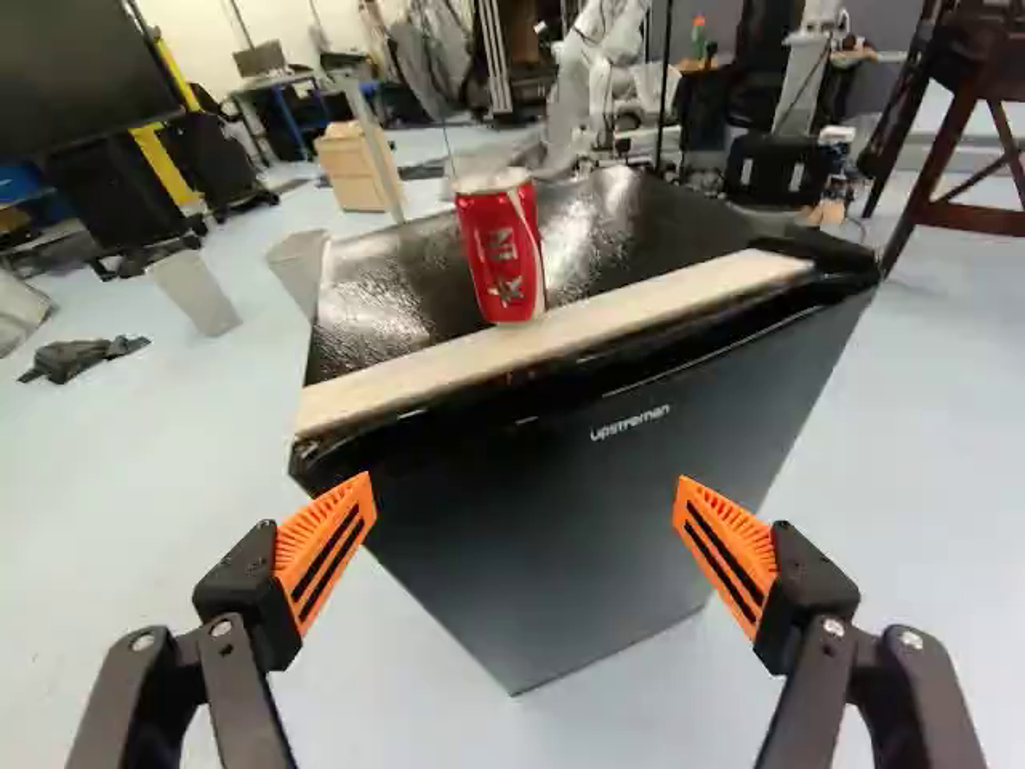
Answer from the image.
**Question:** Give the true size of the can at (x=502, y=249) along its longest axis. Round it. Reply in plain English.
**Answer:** It's about 10 centimetres long.

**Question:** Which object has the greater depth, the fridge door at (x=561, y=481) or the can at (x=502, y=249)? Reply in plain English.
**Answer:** The fridge door sits farther back.

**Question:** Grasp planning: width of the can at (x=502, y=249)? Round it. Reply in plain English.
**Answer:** Probably around 5 centimetres.

